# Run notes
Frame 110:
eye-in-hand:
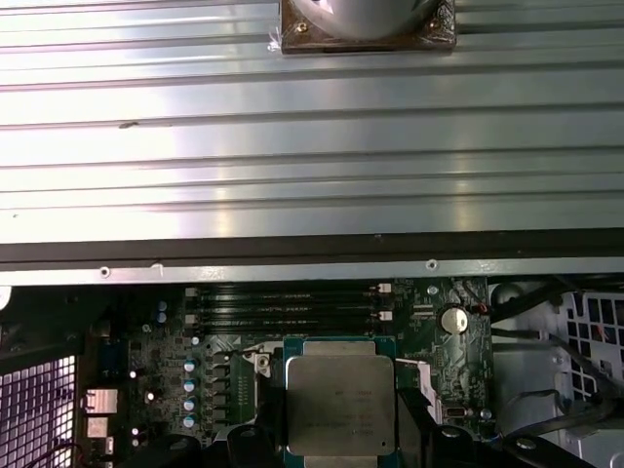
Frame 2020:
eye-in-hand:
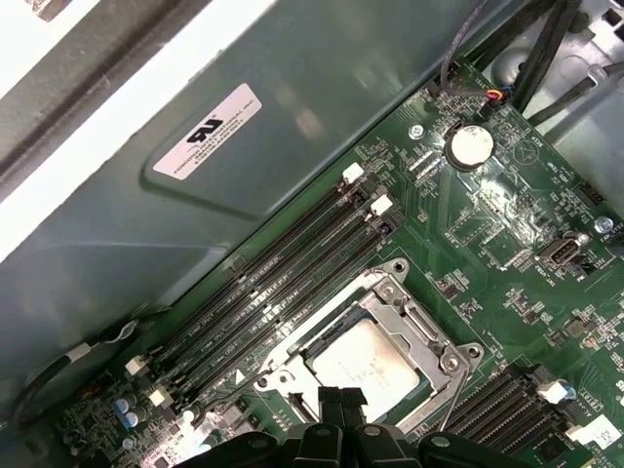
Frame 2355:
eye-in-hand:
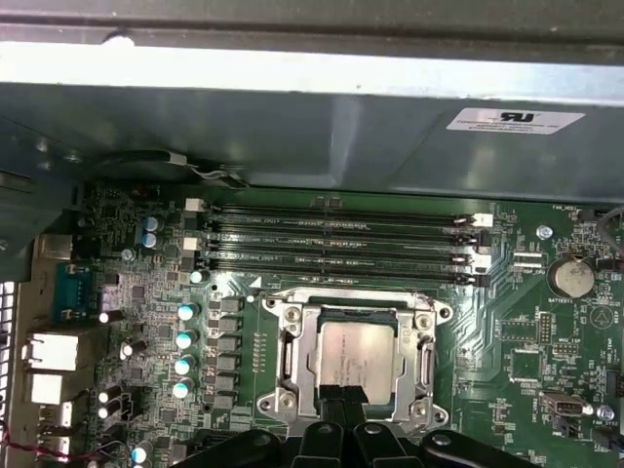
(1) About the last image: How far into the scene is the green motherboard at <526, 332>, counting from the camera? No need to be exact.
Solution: 207 mm.
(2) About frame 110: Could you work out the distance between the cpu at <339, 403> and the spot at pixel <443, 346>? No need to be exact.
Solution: 186 mm.
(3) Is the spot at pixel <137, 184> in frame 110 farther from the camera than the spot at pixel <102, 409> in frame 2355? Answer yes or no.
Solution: Yes.
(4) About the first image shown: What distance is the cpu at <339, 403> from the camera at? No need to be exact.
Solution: 139 mm.
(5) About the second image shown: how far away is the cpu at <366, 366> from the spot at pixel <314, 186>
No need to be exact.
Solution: 94 mm.
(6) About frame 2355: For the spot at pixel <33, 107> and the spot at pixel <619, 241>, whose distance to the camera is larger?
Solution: The spot at pixel <619, 241>.
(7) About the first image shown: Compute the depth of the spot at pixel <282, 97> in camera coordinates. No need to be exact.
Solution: 349 mm.
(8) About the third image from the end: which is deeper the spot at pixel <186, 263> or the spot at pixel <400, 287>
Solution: The spot at pixel <400, 287>.
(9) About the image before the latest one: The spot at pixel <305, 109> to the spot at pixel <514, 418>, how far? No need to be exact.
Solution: 172 mm.
